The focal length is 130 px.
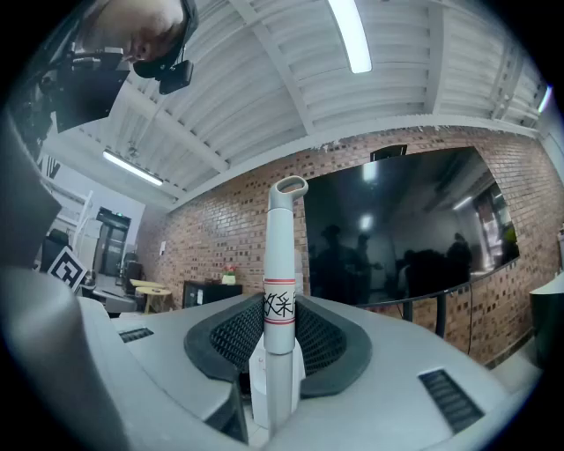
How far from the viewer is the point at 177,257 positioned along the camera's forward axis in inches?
77.25

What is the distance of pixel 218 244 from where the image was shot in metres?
1.567

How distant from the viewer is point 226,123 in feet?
4.926

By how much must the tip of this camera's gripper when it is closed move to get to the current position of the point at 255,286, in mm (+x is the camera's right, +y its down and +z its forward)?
(-248, 542, 1053)

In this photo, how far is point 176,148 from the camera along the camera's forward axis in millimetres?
1711

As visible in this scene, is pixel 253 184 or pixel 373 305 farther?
pixel 253 184

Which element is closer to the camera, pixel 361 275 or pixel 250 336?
pixel 250 336

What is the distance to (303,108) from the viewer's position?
120.9 cm

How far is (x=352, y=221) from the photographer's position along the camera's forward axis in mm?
614

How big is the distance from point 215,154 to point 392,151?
2.328 m

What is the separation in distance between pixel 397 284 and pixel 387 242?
0.188 meters

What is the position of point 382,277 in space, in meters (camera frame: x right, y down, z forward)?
(0.431, 0.239, 0.477)

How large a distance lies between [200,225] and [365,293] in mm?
2171

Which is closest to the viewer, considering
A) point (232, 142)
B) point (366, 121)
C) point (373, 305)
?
point (373, 305)

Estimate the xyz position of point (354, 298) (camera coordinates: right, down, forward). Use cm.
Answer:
(31.9, 33.3, 50.2)

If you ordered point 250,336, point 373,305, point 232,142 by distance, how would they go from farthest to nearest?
point 232,142
point 373,305
point 250,336

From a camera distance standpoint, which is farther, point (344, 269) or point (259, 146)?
point (259, 146)

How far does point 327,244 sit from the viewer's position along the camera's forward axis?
0.637 m

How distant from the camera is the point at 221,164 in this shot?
207.0 cm

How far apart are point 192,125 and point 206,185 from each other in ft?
3.492

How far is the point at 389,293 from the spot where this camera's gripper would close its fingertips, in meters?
0.622

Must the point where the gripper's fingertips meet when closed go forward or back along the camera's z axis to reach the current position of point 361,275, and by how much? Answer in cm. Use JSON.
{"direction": "forward", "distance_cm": 41.4}

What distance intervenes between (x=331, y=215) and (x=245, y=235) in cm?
100.0

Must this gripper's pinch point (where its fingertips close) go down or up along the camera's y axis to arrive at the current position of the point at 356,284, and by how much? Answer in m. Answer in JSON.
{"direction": "down", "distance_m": 0.223}

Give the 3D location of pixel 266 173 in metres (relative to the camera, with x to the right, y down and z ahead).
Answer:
(-0.199, -0.619, 1.594)

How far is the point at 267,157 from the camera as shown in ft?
5.573

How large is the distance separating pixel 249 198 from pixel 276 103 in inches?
48.32
